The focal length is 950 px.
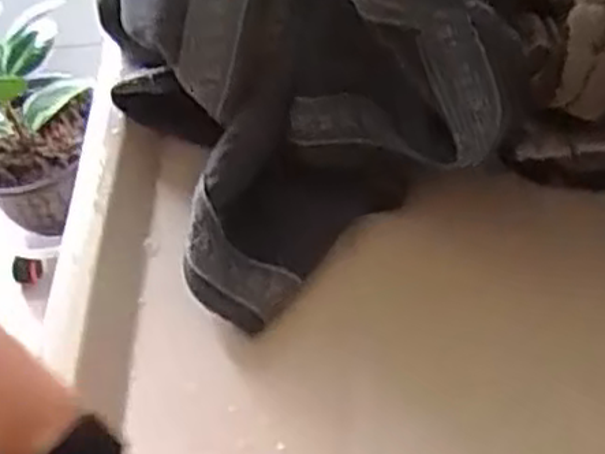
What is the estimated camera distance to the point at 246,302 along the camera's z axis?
0.47m

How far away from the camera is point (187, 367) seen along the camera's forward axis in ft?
1.55

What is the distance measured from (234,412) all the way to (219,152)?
4.95 inches

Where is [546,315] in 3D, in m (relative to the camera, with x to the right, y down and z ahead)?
(0.124, 0.044, 0.483)

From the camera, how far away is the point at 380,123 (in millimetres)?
477

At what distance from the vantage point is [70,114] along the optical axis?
5.177 feet

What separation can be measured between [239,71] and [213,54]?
1.6cm

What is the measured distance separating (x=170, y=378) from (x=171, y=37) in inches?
6.57

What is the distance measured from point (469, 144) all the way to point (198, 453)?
0.619 ft

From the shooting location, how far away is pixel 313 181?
0.49 meters

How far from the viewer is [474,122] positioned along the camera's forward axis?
0.41 m

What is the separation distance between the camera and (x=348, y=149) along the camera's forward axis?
1.598 ft

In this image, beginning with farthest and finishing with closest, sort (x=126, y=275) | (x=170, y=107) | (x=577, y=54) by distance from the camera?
(x=126, y=275) > (x=170, y=107) > (x=577, y=54)

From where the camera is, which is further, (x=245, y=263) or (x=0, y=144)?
(x=0, y=144)

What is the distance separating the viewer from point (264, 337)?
1.550 feet

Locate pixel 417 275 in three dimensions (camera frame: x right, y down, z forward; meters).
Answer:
(0.059, 0.025, 0.494)

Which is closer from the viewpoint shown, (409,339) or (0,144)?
(409,339)

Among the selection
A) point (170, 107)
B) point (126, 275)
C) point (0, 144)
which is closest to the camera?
point (170, 107)

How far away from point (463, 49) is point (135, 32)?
0.17m

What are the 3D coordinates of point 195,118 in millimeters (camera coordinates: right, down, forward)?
(-61, -63, 549)

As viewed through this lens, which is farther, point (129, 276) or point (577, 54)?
point (129, 276)

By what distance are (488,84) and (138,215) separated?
0.26 m

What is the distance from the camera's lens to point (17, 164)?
1525mm
